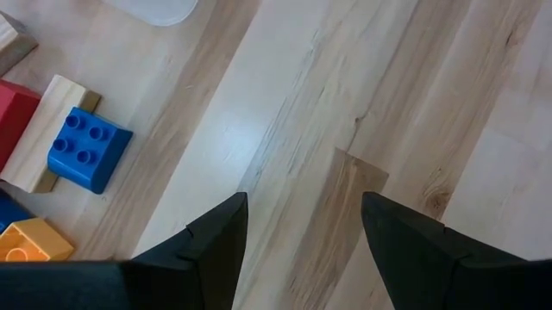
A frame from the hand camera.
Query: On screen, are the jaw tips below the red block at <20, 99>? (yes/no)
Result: Yes.
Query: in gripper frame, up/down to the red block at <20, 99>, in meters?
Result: 0.031 meters up.
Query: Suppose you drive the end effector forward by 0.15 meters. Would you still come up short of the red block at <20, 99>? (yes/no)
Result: No.
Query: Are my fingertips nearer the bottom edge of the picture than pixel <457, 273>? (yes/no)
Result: No.
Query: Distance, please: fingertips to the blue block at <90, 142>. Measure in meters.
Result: About 0.144 meters.
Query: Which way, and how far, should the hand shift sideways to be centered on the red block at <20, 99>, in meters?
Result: 0.167 meters left.
